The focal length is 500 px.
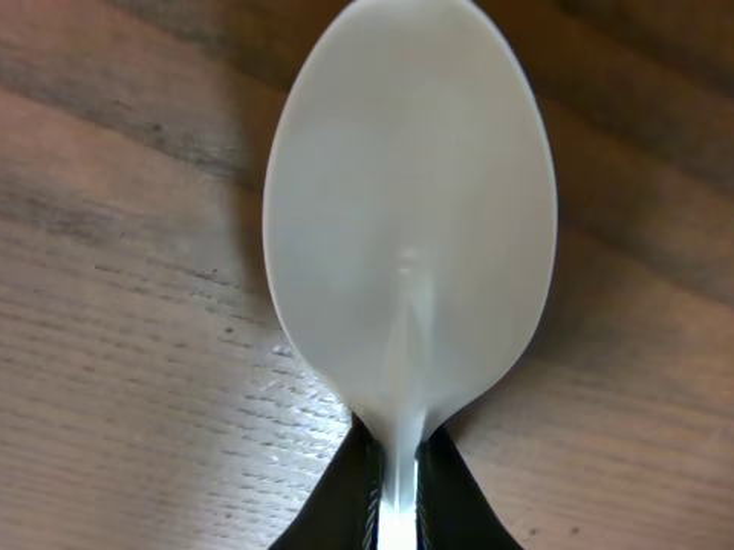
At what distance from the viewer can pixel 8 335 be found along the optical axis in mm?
87

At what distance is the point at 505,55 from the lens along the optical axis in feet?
0.198

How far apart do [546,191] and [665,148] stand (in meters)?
0.017

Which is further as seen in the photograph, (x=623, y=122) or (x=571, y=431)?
(x=571, y=431)

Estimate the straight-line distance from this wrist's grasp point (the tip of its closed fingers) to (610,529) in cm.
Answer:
5.3

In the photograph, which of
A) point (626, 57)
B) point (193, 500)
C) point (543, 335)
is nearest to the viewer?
point (626, 57)

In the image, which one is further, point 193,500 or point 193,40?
point 193,500

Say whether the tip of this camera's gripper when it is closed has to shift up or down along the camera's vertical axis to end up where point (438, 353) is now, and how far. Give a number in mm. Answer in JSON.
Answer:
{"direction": "up", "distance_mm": 21}

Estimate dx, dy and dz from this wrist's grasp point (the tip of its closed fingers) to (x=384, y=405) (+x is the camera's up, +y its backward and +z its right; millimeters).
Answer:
(12, 12, -1)

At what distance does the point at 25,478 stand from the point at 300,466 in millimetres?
58

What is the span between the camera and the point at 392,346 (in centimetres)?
7.9

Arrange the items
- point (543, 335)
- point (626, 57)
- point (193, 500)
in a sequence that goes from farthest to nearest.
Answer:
point (193, 500) → point (543, 335) → point (626, 57)

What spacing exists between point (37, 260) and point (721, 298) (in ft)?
0.354

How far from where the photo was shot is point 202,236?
76 mm

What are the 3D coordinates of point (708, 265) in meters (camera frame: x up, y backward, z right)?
(0.002, -0.073, 0.052)

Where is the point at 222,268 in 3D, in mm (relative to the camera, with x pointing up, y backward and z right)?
(1, -78, -22)

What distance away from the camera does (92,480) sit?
104 mm

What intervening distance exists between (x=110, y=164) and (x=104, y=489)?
0.234 ft

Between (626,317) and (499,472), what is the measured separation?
0.040 metres

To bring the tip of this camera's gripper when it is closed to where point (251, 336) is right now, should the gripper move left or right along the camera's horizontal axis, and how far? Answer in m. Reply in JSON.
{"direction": "left", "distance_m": 0.023}

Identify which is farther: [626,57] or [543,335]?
[543,335]

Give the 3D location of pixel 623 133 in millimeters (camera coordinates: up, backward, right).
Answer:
(19, -65, 34)

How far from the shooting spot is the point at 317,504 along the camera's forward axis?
63 mm

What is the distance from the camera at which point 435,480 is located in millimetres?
69

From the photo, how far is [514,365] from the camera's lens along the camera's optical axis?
8.4cm

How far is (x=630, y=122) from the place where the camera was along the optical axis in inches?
2.52

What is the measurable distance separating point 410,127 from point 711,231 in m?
0.047
